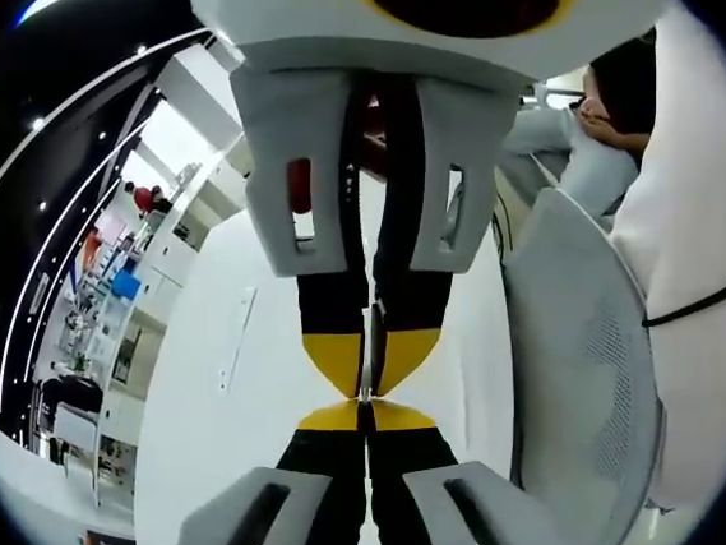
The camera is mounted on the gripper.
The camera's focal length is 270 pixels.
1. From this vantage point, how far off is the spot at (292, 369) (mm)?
The camera is 470 millimeters from the spot at (292, 369).
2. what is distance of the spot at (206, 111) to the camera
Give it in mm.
2991 millimeters from the camera.
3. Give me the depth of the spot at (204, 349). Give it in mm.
Looks like 663 millimeters.
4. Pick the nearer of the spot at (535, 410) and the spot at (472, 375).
I'd say the spot at (535, 410).
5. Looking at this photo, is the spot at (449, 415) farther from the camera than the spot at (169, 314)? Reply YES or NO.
NO
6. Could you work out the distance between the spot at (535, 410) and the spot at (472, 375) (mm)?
About 100 millimeters, straight-line.
